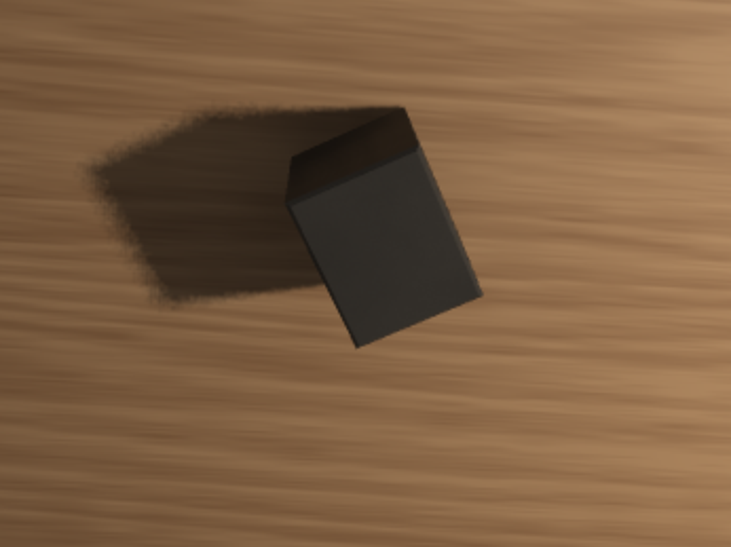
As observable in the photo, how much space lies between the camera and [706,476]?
1.262 ft

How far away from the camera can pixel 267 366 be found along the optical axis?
0.361 meters

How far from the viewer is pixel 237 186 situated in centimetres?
33.7

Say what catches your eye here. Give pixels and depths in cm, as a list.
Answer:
- block (379, 229): 28.3 cm

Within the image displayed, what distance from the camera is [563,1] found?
1.048 ft

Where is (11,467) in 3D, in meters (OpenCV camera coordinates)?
(-0.134, 0.074, 0.372)

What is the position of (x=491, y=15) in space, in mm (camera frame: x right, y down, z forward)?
(41, -84, 320)

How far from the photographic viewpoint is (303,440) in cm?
37.3

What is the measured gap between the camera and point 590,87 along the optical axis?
0.330 metres

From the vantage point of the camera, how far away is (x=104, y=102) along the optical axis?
0.326 meters

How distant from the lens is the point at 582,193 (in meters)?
0.342
